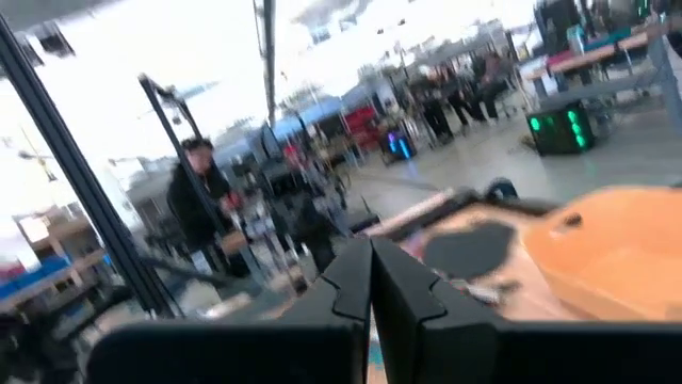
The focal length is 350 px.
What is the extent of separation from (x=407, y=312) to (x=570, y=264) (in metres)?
0.44

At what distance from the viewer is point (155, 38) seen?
12.873ft

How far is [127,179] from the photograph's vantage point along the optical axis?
420.1 centimetres

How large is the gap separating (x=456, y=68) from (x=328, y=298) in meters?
6.03

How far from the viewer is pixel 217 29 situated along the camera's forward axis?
4154 millimetres

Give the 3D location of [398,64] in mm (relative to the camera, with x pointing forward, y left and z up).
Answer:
(5398, -908, 1962)

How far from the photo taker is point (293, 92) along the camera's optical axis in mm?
5223

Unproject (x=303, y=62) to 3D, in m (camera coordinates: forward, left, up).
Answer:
(5.171, 0.551, 1.910)

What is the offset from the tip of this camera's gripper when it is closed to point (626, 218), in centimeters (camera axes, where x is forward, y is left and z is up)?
(28.9, -32.2, -1.4)

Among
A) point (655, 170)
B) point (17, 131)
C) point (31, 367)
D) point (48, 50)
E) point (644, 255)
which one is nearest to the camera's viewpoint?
point (644, 255)

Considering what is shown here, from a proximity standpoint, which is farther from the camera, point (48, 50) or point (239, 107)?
point (239, 107)

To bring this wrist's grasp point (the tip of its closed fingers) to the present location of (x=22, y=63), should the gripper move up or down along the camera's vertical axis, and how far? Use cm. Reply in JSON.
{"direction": "up", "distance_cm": 26.4}

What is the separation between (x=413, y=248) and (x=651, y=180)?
7.903 feet

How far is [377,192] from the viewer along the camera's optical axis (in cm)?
506.3

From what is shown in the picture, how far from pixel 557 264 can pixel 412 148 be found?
5.58 meters

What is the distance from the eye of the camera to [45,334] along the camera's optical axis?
719mm

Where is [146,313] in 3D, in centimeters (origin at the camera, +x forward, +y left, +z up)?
(71.2, 40.1, -25.5)

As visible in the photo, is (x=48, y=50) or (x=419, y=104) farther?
(x=419, y=104)

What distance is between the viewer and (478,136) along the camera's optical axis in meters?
5.61

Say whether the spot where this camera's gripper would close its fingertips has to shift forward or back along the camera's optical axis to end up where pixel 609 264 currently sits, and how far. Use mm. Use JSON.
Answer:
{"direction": "forward", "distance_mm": 294}

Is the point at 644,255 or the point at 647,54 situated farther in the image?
the point at 647,54

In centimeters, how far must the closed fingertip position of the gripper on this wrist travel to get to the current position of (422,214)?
76.3

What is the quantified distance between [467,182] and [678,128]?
172.6 centimetres

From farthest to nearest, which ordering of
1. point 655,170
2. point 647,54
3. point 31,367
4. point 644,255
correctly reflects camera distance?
point 647,54, point 655,170, point 31,367, point 644,255

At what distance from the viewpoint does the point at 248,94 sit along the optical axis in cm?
496.7

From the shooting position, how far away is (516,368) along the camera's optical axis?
0.04m

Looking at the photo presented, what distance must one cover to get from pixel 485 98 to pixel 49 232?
21.105 ft
